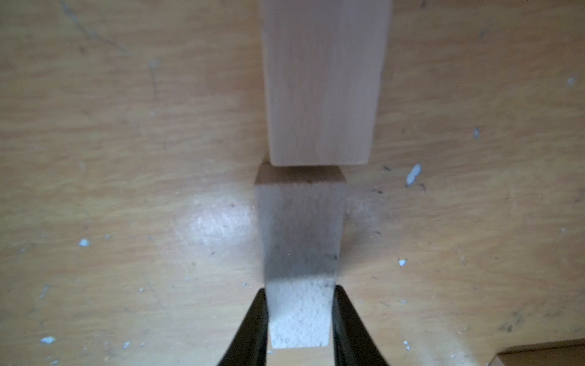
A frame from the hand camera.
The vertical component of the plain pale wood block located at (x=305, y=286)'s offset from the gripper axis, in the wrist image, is 1.9 cm up.
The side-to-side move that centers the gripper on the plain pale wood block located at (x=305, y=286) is 0.4 cm to the right.
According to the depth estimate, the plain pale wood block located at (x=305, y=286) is 7.9 cm from the camera.
